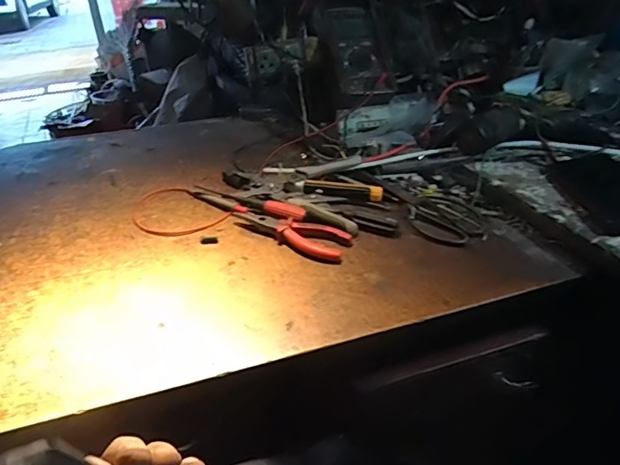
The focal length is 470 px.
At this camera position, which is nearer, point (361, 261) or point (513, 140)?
point (361, 261)

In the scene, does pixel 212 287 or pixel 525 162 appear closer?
pixel 212 287

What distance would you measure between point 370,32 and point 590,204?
0.484 metres

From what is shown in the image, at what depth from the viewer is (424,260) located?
21.02 inches

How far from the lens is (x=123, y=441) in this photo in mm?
231

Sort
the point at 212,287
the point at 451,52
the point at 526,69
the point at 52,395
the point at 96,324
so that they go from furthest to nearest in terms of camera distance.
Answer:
1. the point at 451,52
2. the point at 526,69
3. the point at 212,287
4. the point at 96,324
5. the point at 52,395

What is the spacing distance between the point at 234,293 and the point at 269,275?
0.046 m

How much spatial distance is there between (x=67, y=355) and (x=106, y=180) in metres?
0.340

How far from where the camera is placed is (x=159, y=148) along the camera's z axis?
2.636ft

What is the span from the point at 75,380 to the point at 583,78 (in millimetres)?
861

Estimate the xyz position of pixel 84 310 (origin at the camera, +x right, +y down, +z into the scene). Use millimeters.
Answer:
(-219, 76, 458)

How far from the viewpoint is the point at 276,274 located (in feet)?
1.684

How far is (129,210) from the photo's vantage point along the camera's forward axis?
2.022 feet

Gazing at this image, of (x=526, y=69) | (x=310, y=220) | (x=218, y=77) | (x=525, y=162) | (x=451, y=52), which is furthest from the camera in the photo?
(x=218, y=77)

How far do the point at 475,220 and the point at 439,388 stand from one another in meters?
0.338

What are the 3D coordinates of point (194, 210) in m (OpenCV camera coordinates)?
(-0.151, -0.029, 0.619)

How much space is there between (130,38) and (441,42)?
2.117 m

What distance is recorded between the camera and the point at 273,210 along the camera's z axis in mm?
591

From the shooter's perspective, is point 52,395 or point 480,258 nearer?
point 52,395

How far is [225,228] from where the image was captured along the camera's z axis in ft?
1.926

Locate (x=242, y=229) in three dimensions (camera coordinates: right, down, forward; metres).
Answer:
(-0.084, -0.003, 0.584)

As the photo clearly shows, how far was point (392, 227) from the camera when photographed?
0.574m

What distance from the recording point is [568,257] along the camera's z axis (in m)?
0.536
